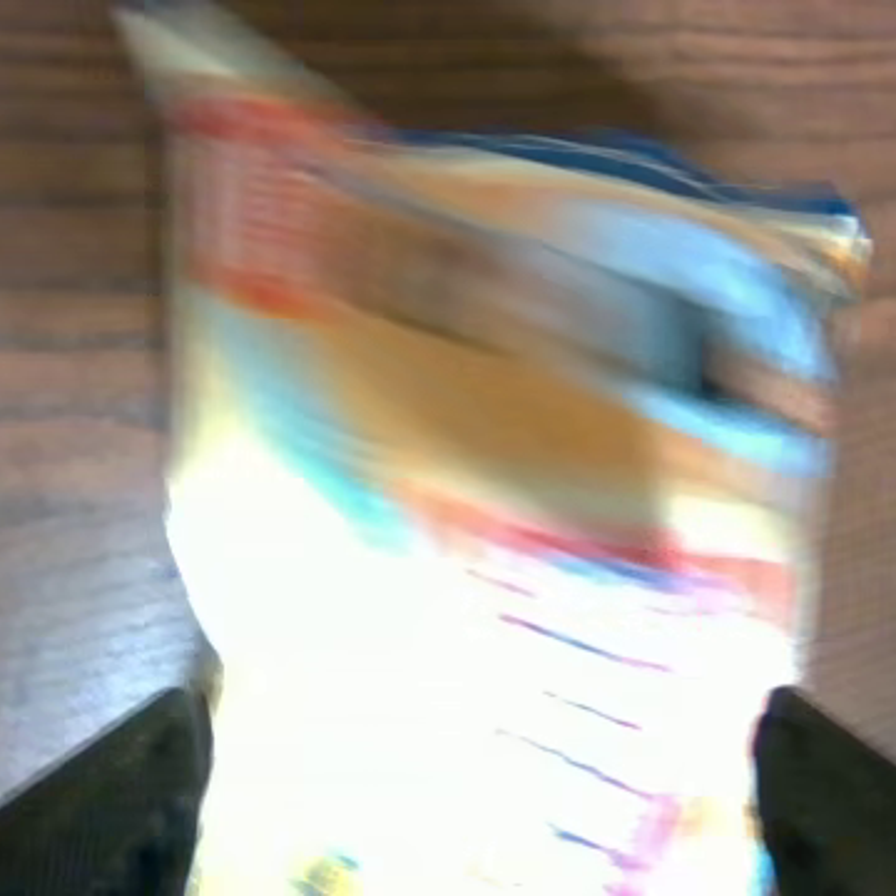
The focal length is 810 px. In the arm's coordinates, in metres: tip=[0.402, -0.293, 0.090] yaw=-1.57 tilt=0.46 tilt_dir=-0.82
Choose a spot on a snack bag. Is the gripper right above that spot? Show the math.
Snack bag: pixel (499, 347)
Spot straight below the gripper: (384, 625)
Error right in the picture ≈ 0.020 m
Error up in the picture ≈ 0.044 m
Picture right, in the arm's axes = (cos(yaw), sin(yaw)) = (cos(-1.57), sin(-1.57)) = (0.001, -1.000)
Picture up, in the arm's axes = (-sin(yaw), cos(yaw)) = (1.000, 0.001)
Move = error right × picture right + error up × picture up = 0.020 × (0.001, -1.000) + 0.044 × (1.000, 0.001) = (0.044, -0.020) m
Goal = tip + move = (0.402, -0.293) + (0.044, -0.020) = (0.446, -0.313) m
Length of the move = √(0.044² + (-0.020)²) = 0.048 m
Lined up (within 0.02 m)? 0.048 ≥ 0.02, so no
